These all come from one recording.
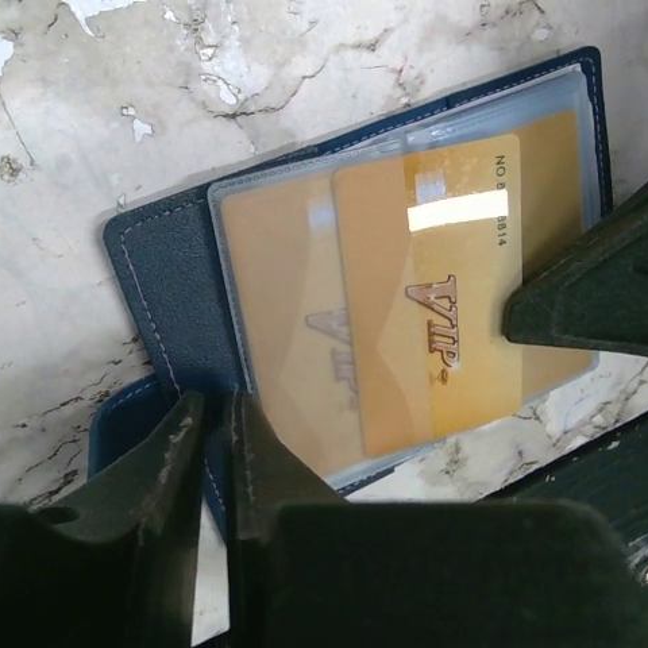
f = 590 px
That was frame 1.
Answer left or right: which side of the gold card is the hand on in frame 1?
left
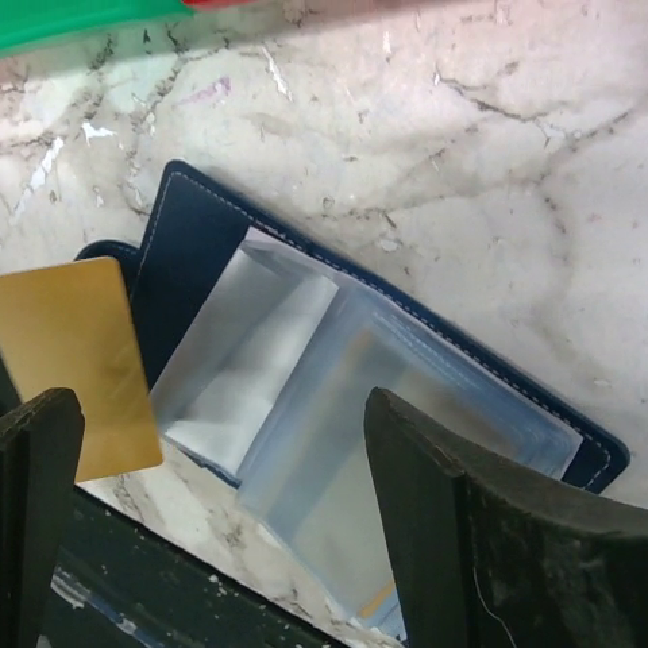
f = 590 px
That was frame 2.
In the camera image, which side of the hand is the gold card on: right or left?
left
